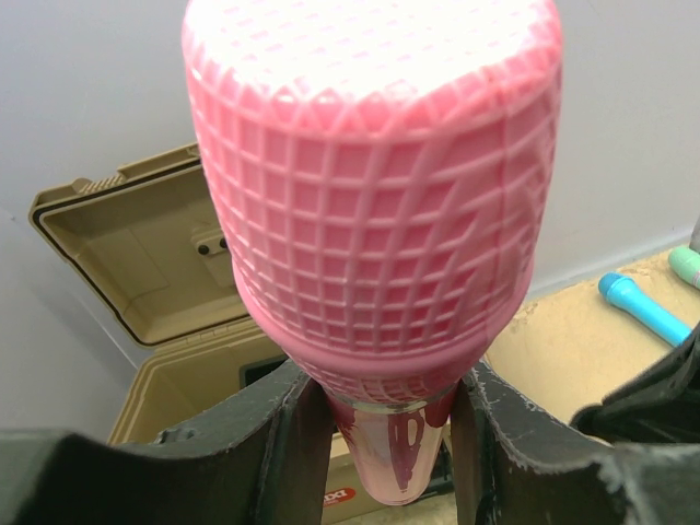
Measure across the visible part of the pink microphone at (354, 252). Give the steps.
Real span ≈ 4.4 cm
Opposite edges: (231, 252), (533, 252)
Span in pixels = 533 − 231 = 302 px
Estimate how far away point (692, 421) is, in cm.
24.0
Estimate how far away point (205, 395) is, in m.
0.665
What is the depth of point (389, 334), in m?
0.070
